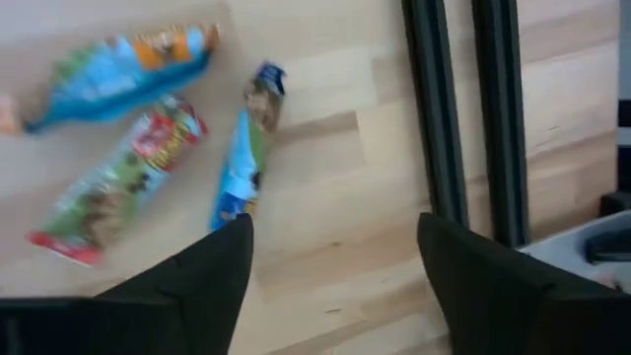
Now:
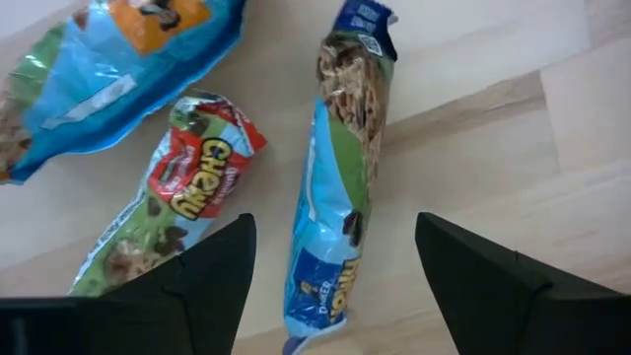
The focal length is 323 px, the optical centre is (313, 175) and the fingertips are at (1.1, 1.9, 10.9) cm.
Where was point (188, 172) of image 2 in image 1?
[161, 140]
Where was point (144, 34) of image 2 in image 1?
[151, 60]
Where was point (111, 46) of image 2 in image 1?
[127, 63]
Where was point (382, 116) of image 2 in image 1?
[274, 122]
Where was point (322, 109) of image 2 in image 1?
[244, 113]
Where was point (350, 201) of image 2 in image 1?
[255, 164]
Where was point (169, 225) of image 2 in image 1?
[142, 172]
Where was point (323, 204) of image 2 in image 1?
[240, 165]
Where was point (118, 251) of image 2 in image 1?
[97, 190]
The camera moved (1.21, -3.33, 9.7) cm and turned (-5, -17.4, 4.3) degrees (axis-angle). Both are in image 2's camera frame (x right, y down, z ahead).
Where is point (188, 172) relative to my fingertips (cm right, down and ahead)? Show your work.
Same point in image 1: (161, 140)
Lens distortion: small
Without the rotation = (161, 140) rotated by (5, 17.4, -4.3) degrees = (265, 123)
Shift in x = 265 - 188 = 77 px
Pixels from centre = 265 - 313 = -48 px
Depth = (focal length * move right - pixels from centre * move ahead) / shift = (323 * 1.21 - (-48) * 9.7) / 77 = (390.83 - (-465.6)) / 77 = 856.43 / 77 = 11.1 cm
Right of the camera = (x - centre x) * depth / focal length = (188 - 313) * 11.1 / 323 = -4.3 cm
Down from the camera = (y - centre y) * depth / focal length = (172 - 175) * 11.1 / 323 = -0.1 cm
From the fingertips = (right, down, depth) - fingertips = (-4.3, -0.1, 11.1) - (1.1, 1.9, 10.9) = (-5.4, -2.0, 0.2) cm
Is that point where the fingertips would close? no
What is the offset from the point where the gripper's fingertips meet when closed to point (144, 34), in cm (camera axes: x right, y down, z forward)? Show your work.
Same point in image 1: (151, 60)
Lens distortion: small
Without the rotation = (151, 60) rotated by (5, 17.4, -4.3) degrees = (249, 49)
Shift in x = 249 - 144 = 105 px
Pixels from centre = 249 - 313 = -64 px
Depth = (focal length * move right - pixels from centre * move ahead) / shift = (323 * 1.21 - (-64) * 9.7) / 105 = (390.83 - (-620.8)) / 105 = 1011.63 / 105 = 9.6 cm
Right of the camera = (x - centre x) * depth / focal length = (144 - 313) * 9.6 / 323 = -5.0 cm
Down from the camera = (y - centre y) * depth / focal length = (34 - 175) * 9.6 / 323 = -4.2 cm
From the fingertips = (right, down, depth) - fingertips = (-5.0, -4.2, 9.6) - (1.1, 1.9, 10.9) = (-6.1, -6.1, -1.3) cm
Is that point where the fingertips would close? no
